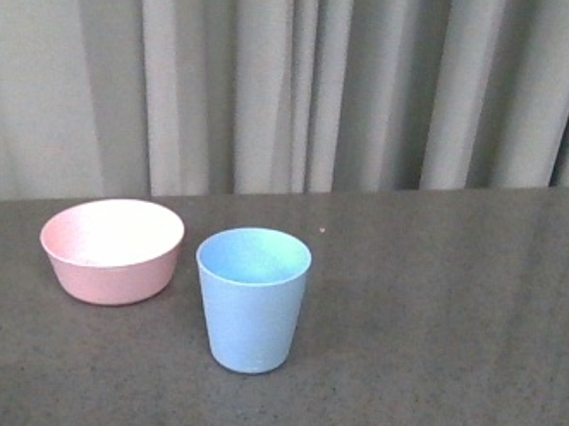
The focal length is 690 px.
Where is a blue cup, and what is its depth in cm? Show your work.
Position in the image: (251, 267)
Edge pixels: (253, 229), (253, 373)
Size in the image = 373 - 229 = 144 px
Actual size ≈ 10.5 cm
Depth = focal length * actual size / size in the image = 690 * 10.5 / 144 = 50.3 cm
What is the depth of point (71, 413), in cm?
45.5
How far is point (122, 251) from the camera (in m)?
0.630
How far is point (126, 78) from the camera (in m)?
0.680
